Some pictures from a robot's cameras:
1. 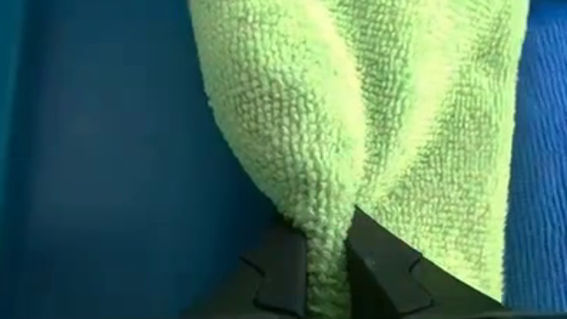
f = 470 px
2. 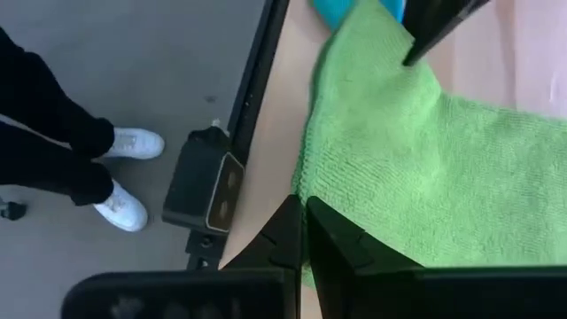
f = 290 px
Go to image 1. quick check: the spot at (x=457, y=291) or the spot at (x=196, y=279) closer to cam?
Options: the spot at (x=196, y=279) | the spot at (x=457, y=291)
the spot at (x=457, y=291)
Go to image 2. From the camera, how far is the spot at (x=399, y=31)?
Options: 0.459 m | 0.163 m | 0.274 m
0.163 m
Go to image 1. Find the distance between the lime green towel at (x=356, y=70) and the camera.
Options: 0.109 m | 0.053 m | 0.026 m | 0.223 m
0.109 m
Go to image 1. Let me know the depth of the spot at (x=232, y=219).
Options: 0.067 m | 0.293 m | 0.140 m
0.140 m
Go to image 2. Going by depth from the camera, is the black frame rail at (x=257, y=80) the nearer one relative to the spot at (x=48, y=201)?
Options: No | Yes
Yes
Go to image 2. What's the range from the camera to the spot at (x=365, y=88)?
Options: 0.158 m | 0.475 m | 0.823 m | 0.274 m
0.158 m
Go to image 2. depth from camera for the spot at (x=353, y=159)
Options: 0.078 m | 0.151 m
0.151 m
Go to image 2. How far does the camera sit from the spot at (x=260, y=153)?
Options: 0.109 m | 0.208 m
0.208 m
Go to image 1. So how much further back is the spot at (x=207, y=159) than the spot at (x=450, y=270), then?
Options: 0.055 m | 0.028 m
0.028 m
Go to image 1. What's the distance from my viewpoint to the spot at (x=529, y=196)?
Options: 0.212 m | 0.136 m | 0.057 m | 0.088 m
0.136 m
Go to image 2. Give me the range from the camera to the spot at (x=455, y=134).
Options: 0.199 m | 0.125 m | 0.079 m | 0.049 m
0.199 m
